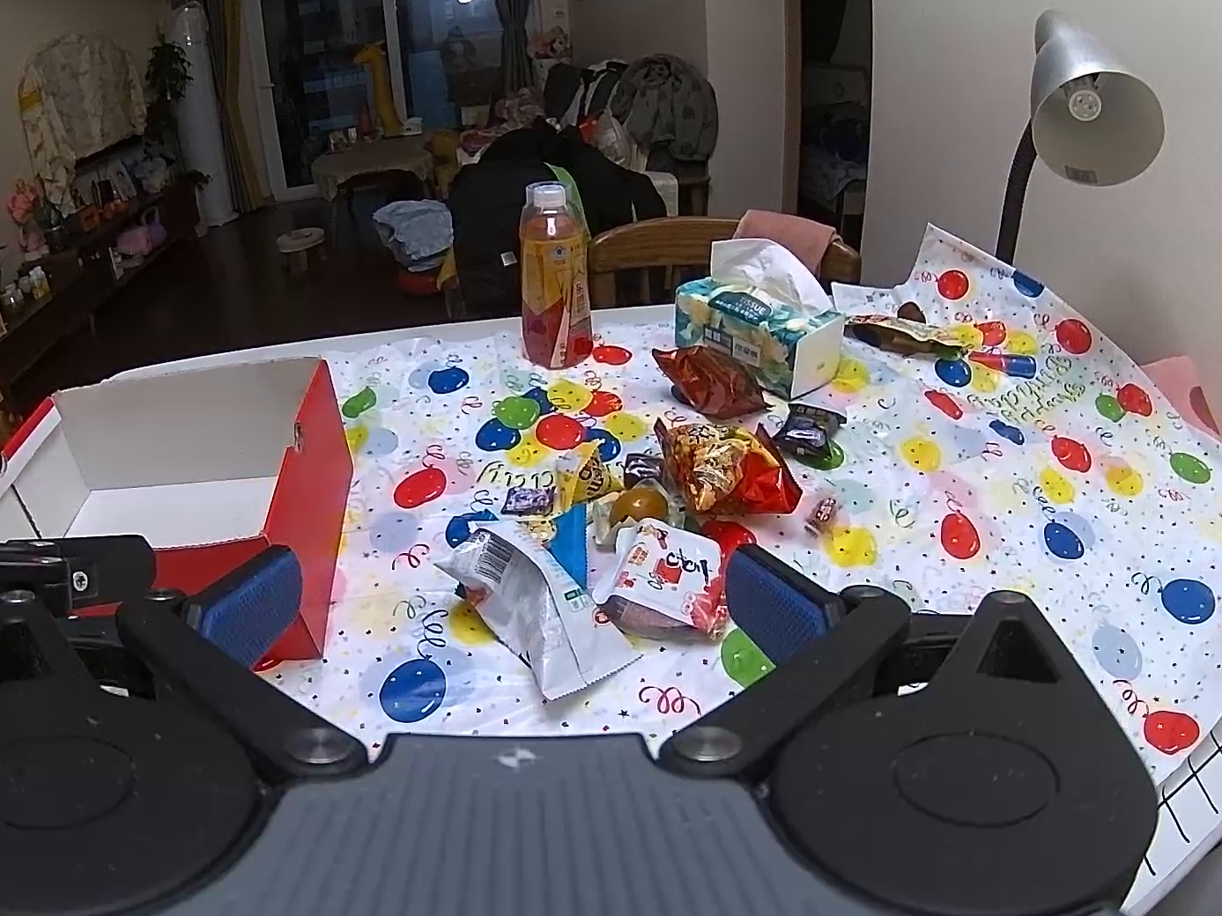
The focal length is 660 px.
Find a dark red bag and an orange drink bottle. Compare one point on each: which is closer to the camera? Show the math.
Dark red bag: pixel (706, 380), depth ≈ 56.6 cm
Orange drink bottle: pixel (556, 278), depth ≈ 62.9 cm
Comparison: 56.6 < 62.9
Answer: dark red bag
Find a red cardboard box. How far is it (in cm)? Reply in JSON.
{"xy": [311, 476], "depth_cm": 42.6}
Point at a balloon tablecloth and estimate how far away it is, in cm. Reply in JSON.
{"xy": [1005, 512], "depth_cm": 41.1}
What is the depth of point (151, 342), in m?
2.678
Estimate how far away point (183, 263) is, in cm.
367.5
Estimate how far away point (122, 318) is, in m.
3.019
